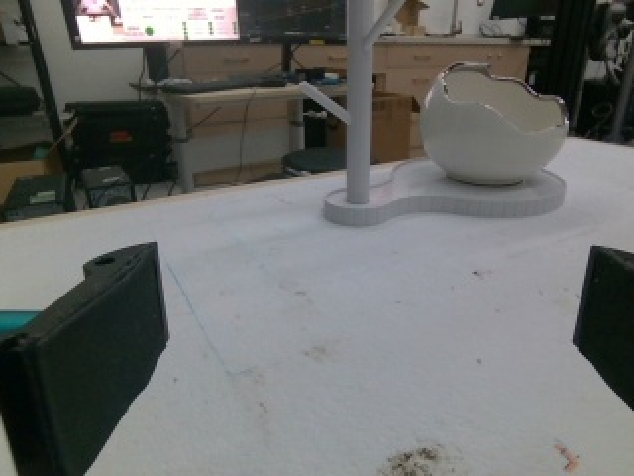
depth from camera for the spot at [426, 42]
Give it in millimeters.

around 2848 mm

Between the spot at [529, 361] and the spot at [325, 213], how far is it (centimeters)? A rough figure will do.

around 21 cm

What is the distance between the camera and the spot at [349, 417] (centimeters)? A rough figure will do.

around 17 cm

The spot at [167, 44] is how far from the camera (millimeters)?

around 1560 mm

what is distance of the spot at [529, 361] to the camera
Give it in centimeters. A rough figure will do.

around 20 cm

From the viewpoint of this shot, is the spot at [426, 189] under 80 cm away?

yes

